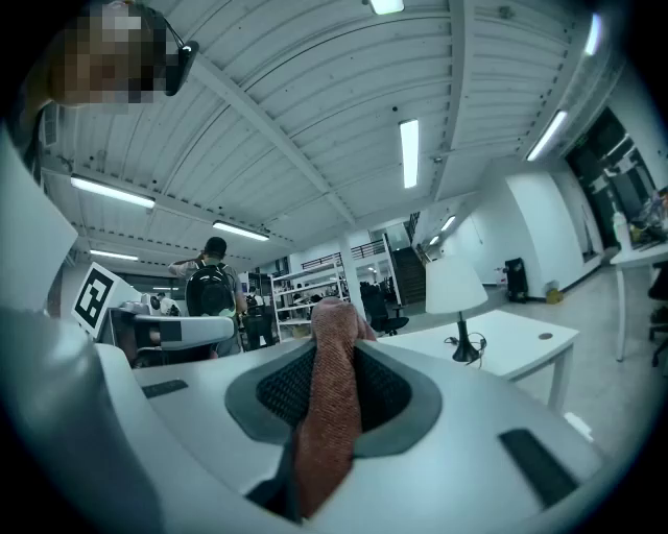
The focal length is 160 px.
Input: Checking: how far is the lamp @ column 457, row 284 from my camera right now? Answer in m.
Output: 0.42m from the camera.
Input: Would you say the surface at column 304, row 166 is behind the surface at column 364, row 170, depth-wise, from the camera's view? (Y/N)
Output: N
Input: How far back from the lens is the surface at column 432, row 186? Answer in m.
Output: The surface at column 432, row 186 sits about 2.91m away.
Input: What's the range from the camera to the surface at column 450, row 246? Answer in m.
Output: Roughly 5.24m.
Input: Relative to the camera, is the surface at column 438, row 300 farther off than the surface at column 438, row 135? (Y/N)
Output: N
